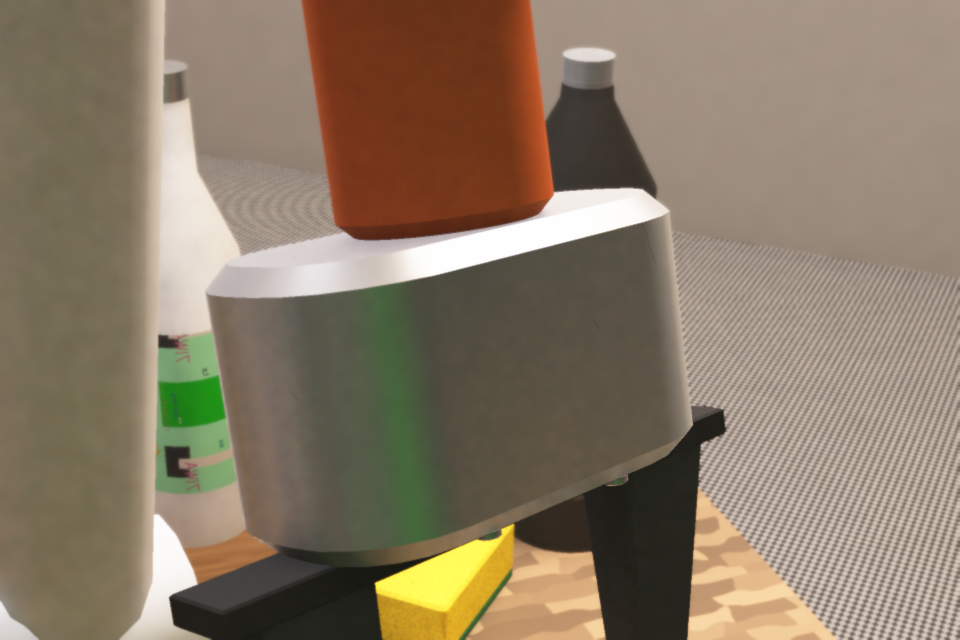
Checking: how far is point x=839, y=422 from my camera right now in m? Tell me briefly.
2.50 m from the camera.
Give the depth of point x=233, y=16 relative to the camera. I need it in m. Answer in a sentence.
It's about 3.53 m away.
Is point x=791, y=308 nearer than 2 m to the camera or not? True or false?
false
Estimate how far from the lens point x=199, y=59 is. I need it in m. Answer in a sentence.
That's 3.61 m.
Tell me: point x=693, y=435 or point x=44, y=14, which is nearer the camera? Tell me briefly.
Point x=693, y=435, by the look of it.
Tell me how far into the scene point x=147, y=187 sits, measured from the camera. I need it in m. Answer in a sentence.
It's roughly 0.45 m from the lens.
